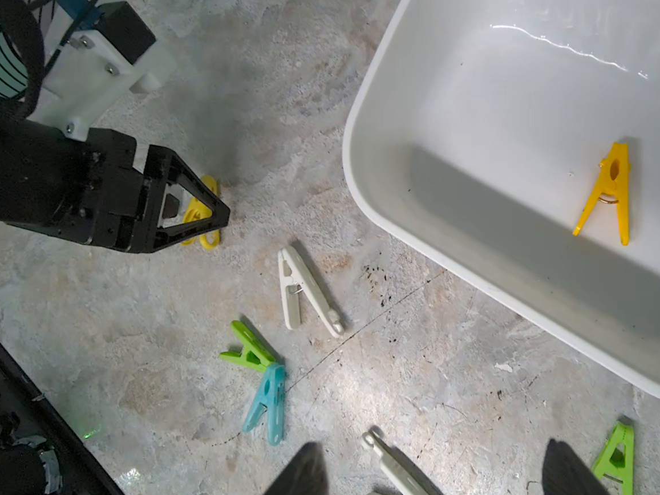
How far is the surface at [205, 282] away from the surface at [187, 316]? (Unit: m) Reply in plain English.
I get 0.033 m.
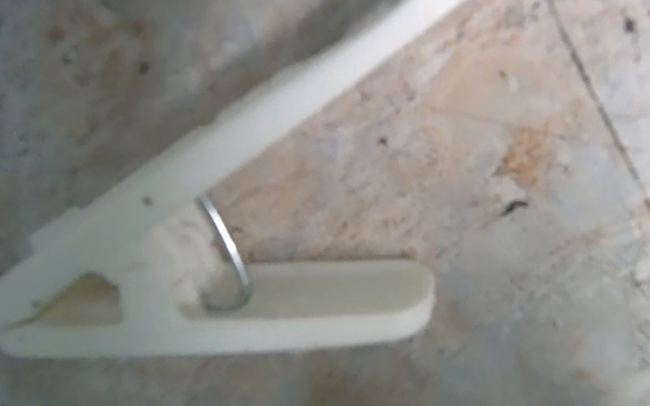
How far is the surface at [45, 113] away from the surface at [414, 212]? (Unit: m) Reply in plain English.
I get 0.053 m.
